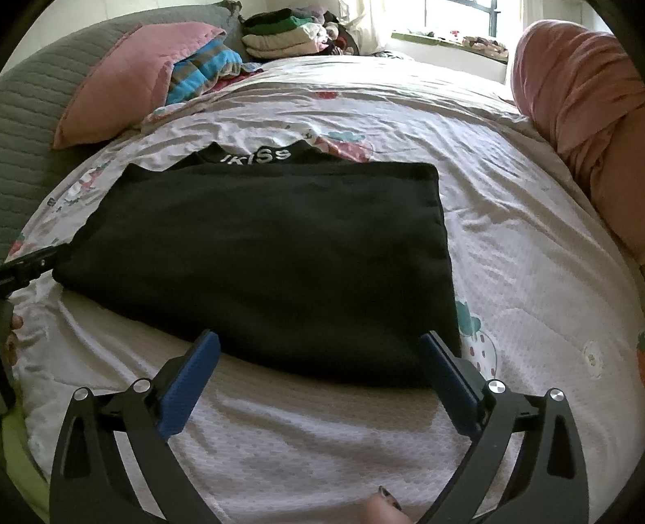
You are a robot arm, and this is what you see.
Comparing how far pixel (487, 83) and pixel (526, 348) are from the camera, the farther is pixel (487, 83).
Relative to the camera, pixel (510, 184) sits at a depth of 9.6 inches.
For pixel (292, 175) versus pixel (357, 238), closer to the camera is pixel (357, 238).
In this image, the depth of pixel (351, 52) is roughly 64.5 inches.
The depth of pixel (369, 166) is 9.5 inches.
The actual distance between pixel (351, 52) and pixel (369, 166) is close to 89.1 inches.
